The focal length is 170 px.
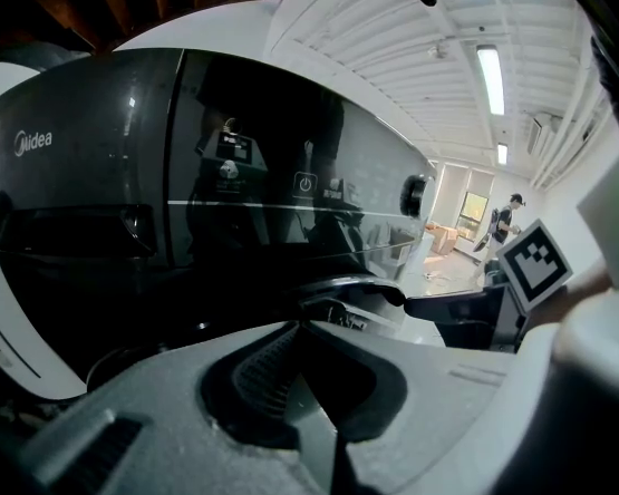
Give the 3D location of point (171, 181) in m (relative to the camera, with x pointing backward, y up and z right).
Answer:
(-0.080, 0.040, -0.084)

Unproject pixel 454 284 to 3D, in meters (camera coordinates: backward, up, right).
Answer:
(-2.418, -0.669, 2.514)

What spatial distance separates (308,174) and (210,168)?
65 millimetres

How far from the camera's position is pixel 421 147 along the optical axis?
13.945 ft

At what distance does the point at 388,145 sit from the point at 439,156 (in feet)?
21.065

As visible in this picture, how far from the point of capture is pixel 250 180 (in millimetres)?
104

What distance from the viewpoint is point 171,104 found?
0.051m

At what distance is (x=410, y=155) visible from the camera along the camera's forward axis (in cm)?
17.3

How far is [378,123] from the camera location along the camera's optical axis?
0.417 feet

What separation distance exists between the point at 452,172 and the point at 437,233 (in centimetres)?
235.5

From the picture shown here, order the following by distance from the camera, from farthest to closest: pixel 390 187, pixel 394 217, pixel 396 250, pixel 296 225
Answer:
pixel 396 250, pixel 394 217, pixel 390 187, pixel 296 225

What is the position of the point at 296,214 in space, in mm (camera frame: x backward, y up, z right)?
(-127, 25, -10)

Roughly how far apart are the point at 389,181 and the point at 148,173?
208mm

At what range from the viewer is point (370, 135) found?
12.8 centimetres

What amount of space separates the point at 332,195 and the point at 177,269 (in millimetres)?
128

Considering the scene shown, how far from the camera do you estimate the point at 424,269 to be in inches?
107.30

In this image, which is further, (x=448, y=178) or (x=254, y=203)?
(x=448, y=178)

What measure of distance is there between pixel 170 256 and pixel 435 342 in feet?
6.408

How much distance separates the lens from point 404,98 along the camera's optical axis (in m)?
2.245

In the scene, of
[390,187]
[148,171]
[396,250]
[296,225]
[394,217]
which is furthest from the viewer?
[396,250]

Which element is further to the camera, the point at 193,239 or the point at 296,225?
the point at 296,225

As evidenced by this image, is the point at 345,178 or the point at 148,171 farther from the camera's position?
the point at 345,178

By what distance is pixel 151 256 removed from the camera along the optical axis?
87mm
